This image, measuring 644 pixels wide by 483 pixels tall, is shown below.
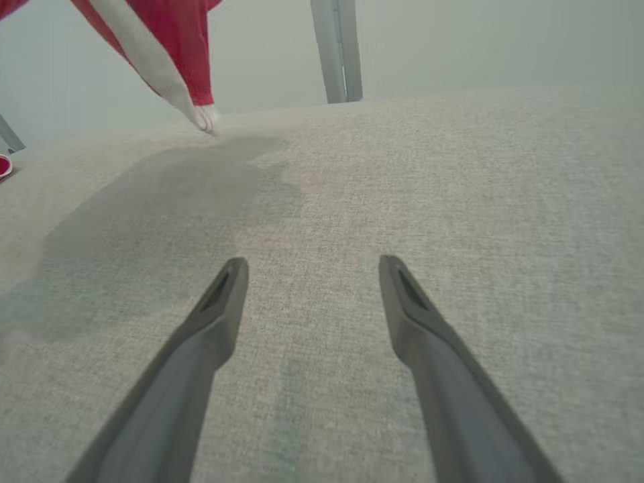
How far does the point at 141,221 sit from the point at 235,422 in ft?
0.547

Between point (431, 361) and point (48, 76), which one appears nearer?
point (431, 361)

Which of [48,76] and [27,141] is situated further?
[27,141]

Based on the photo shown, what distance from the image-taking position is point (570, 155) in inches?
8.06

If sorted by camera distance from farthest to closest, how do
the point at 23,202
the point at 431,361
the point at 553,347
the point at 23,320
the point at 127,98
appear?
the point at 127,98 → the point at 23,202 → the point at 23,320 → the point at 553,347 → the point at 431,361

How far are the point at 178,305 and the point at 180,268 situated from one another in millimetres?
27

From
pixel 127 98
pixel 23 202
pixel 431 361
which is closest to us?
pixel 431 361

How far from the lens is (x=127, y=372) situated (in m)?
0.147

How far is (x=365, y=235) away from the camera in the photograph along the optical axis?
0.181 metres

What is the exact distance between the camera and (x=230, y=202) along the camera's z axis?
22.6cm

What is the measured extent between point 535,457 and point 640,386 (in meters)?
0.094

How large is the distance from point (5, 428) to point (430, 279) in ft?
0.694

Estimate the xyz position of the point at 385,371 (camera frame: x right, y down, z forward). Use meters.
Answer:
(0.024, 0.050, 0.130)

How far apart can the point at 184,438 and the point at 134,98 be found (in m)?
0.901

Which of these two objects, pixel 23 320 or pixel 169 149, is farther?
pixel 169 149

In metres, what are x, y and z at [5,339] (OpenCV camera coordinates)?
(-0.186, 0.058, 0.177)

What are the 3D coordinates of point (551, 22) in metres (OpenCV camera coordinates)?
(0.356, -0.341, 0.518)

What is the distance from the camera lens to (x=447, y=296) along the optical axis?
148 mm

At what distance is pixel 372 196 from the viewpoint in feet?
0.672

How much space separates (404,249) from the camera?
0.170 m

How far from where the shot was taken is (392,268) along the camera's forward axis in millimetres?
99

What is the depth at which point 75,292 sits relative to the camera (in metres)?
0.191

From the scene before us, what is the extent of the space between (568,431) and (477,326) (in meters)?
0.043
